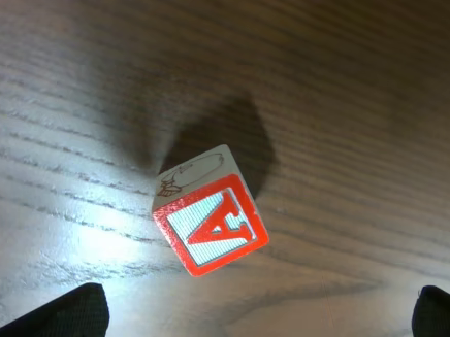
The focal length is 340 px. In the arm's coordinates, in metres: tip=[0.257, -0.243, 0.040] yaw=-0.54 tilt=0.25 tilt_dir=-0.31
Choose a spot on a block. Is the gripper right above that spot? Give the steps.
Block: pixel (207, 220)
Where the gripper would land: (239, 258)
Gap right in the image ≈ -0.011 m
Gap up in the image ≈ 0.016 m
Image right, in the arm's axes = (cos(yaw), sin(yaw)) = (cos(-0.54), sin(-0.54)) = (0.858, -0.514)
Image up, in the arm's axes = (-sin(yaw), cos(yaw)) = (0.514, 0.858)
Move = gap right × image right + gap up × image up = -0.011 × (0.858, -0.514) + 0.016 × (0.514, 0.858) = (-0.001, 0.019) m
Target = tip + move = (0.257, -0.243) + (-0.001, 0.019) = (0.256, -0.224) m
Distance to move = √((-0.001)² + 0.019²) = 0.019 m
Lined up (within 0.02 m)? 0.019 < 0.02, so yes
